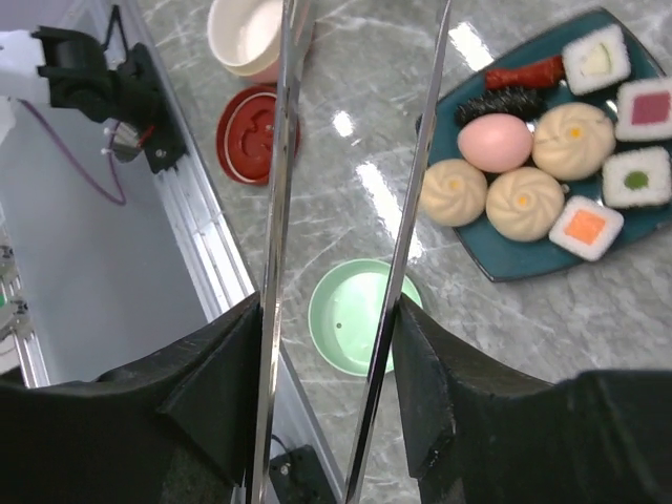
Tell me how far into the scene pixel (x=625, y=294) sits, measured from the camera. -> 0.325 meters
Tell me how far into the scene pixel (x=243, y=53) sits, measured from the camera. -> 0.496 meters
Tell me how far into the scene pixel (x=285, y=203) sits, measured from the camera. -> 0.122 meters
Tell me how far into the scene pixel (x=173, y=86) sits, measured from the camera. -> 0.584 meters
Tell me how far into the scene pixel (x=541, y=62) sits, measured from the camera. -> 0.332 meters
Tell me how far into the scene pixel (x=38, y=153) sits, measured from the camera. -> 0.761 meters
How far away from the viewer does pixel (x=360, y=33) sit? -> 0.442 meters
